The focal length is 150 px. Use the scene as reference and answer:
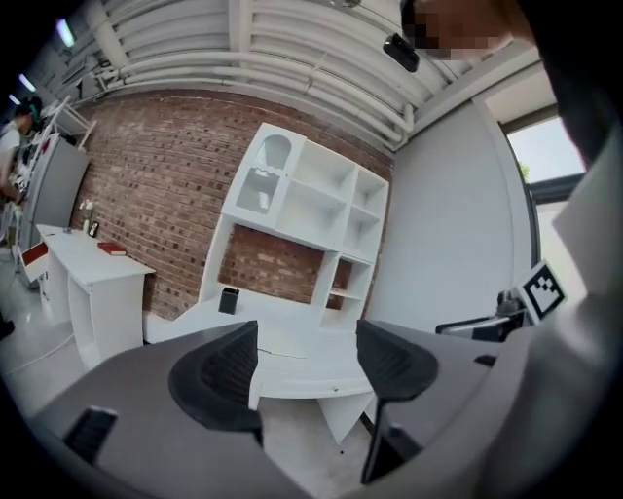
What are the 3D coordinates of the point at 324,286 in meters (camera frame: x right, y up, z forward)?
(0.086, -0.246, 0.937)

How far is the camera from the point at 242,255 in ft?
3.339

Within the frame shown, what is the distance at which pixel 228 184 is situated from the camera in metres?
0.990

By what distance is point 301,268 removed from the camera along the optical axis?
3.727 feet

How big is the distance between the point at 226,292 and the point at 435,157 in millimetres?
1860

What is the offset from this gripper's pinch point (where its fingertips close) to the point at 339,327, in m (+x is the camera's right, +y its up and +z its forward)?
(0.181, -0.489, 0.810)

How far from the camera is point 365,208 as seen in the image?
1227 millimetres

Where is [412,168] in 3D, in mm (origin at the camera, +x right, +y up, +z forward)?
(1007, 804, 1193)

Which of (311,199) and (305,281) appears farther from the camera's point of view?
(305,281)

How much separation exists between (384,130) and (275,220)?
1338 mm

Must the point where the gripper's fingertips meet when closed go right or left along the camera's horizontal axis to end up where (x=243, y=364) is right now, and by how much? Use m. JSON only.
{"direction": "left", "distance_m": 0.047}

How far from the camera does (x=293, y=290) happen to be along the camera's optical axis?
1.117 m

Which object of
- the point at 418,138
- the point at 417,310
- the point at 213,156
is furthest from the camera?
the point at 418,138

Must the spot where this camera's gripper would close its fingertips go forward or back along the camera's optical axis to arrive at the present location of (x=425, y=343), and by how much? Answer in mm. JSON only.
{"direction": "back", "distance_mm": 64}

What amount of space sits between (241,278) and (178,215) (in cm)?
69.6

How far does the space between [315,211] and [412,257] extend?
841 millimetres

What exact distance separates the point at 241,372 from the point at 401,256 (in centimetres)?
132.7

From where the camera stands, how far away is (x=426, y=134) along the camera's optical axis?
3.385 feet

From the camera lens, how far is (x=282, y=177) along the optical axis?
30.69 inches

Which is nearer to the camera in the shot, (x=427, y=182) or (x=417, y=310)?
(x=417, y=310)

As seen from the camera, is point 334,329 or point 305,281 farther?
point 305,281

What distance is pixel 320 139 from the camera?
3.976 feet

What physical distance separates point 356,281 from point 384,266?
1.323 feet

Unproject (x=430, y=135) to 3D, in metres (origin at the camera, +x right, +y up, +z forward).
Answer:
(1.165, 1.100, 0.983)

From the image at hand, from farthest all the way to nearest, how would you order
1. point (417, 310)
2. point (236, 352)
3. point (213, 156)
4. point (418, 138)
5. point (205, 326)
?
1. point (418, 138)
2. point (213, 156)
3. point (417, 310)
4. point (205, 326)
5. point (236, 352)

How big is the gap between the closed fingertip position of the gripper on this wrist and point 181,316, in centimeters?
72.6

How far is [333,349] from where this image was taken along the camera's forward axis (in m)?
0.657
